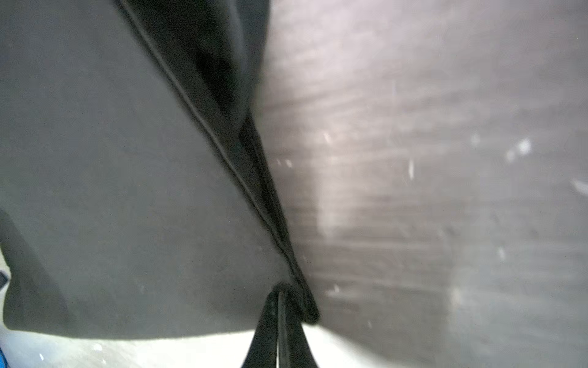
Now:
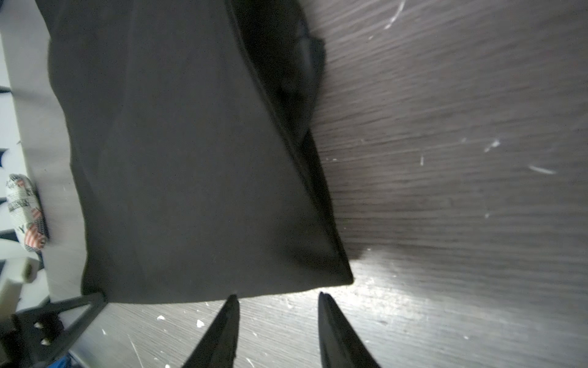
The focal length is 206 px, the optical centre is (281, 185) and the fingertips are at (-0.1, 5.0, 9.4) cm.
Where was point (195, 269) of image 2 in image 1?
[121, 301]
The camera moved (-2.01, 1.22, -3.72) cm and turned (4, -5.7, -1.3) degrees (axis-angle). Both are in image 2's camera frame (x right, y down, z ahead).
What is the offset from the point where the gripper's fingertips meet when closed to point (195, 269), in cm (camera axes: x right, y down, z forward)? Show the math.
In image 1: (121, 301)
Lens distortion: small
With the camera's turn undone = (121, 301) rotated by (-4, 5.7, 1.3) degrees = (143, 308)
Parallax in x = 143 - 195 = -52 px
Pixels from centre = 143 - 281 = -138 px
Depth = (focal length * move right - pixels from centre * move ahead) / parallax = (206 * (-2.01) - (-138) * (-3.72)) / (-52) = (-414.06 - 513.36) / (-52) = -927.42 / (-52) = 17.8 cm
Right of the camera ≈ -7.4 cm
Down from the camera ≈ 6.7 cm
From the fingertips = (right, down, depth) - fingertips = (-7.4, 6.7, 17.8) - (-0.1, 5.0, 9.4) = (-7.3, 1.7, 8.4) cm
Between the fingers? no
